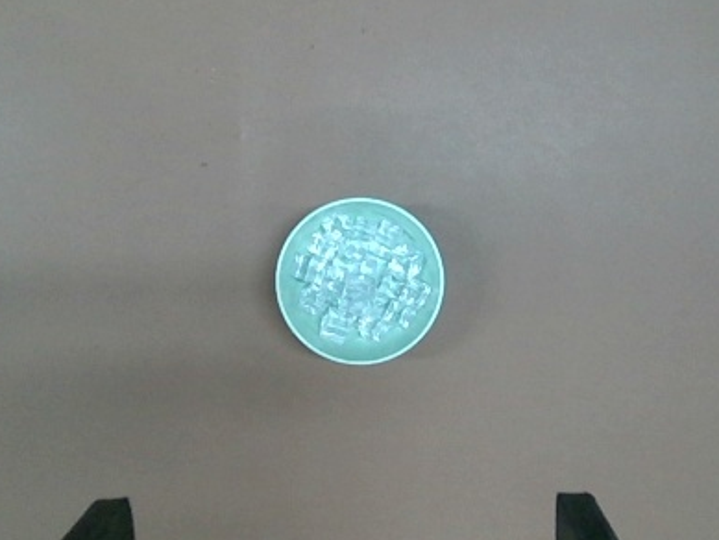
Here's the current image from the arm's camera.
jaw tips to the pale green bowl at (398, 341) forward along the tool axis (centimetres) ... 42.4
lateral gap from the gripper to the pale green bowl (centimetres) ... right: 2.0
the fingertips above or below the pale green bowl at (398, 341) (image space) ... below
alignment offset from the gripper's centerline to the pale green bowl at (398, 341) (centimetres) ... right: 2.0 and down: 6.8
